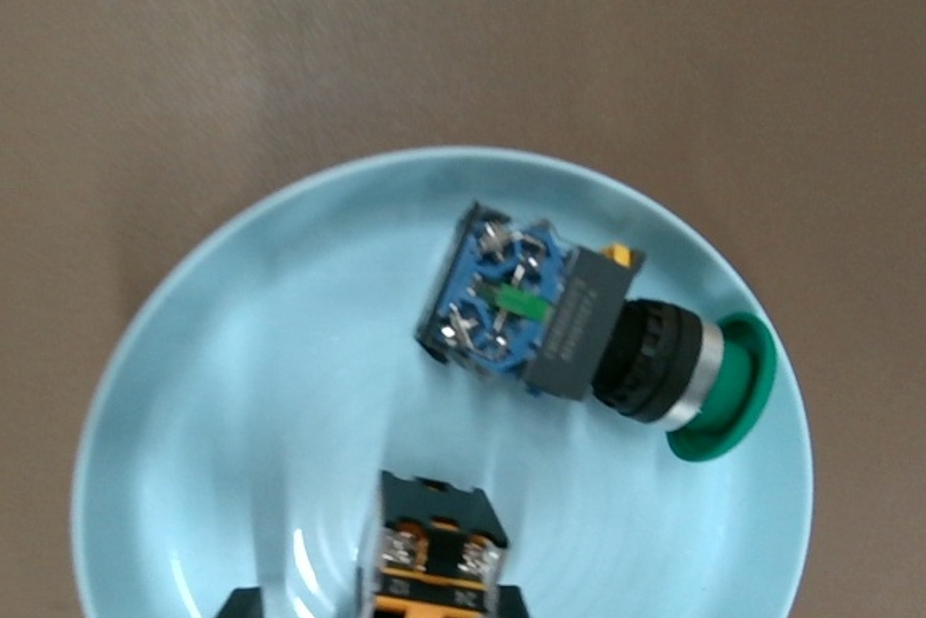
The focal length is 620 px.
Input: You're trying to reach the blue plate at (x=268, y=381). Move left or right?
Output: Left, judging by the image.
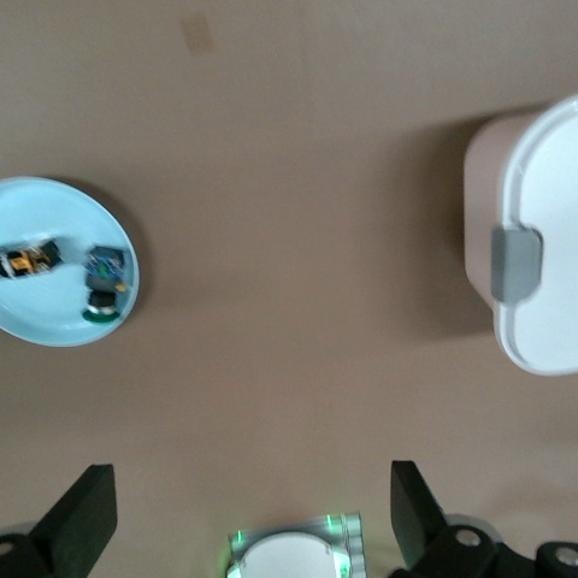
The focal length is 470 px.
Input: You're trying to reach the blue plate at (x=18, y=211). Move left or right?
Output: Left, judging by the image.
